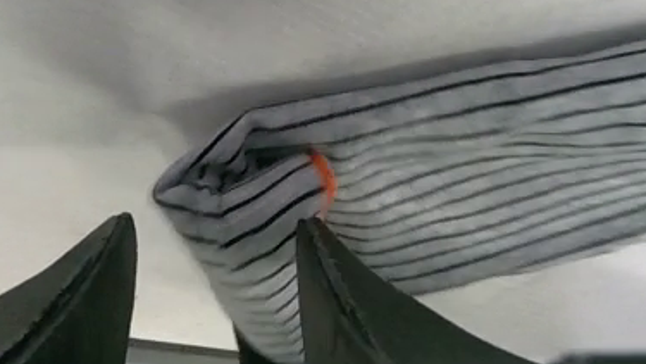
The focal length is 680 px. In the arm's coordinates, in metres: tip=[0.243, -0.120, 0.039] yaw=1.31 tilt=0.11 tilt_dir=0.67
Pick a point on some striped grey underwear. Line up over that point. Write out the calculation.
Striped grey underwear: at (514, 166)
Where the gripper would land: (214, 171)
Gap right in the picture ≈ 0.077 m
Gap up in the picture ≈ -0.015 m
Picture right, in the arm's axes = (cos(yaw), sin(yaw)) = (cos(1.31), sin(1.31)) = (0.258, 0.966)
Picture up, in the arm's axes = (-sin(yaw), cos(yaw)) = (-0.966, 0.258)
Move = gap right * picture right + gap up * picture up = 0.077 * (0.258, 0.966) + (-0.015) * (-0.966, 0.258) = (0.034, 0.071) m
Goal = tip + move = (0.243, -0.120) + (0.034, 0.071) = (0.277, -0.049) m
Distance to move = sqrt(0.034^2 + 0.071^2) = 0.079 m
Already lined up (within 0.02 m)? 0.079 >= 0.02, so no
